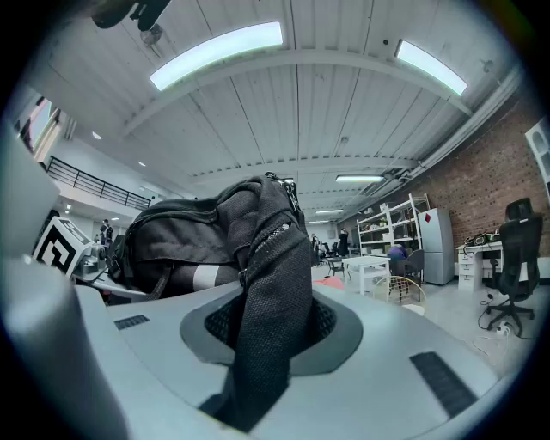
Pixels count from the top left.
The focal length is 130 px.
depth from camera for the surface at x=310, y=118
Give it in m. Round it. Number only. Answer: 1.6
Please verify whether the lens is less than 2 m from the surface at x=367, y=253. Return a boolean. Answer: false
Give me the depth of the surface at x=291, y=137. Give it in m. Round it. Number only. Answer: 2.1
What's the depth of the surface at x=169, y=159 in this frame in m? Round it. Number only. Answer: 2.2
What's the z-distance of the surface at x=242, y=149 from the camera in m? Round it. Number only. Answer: 2.3
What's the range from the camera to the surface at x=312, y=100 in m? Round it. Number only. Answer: 1.4
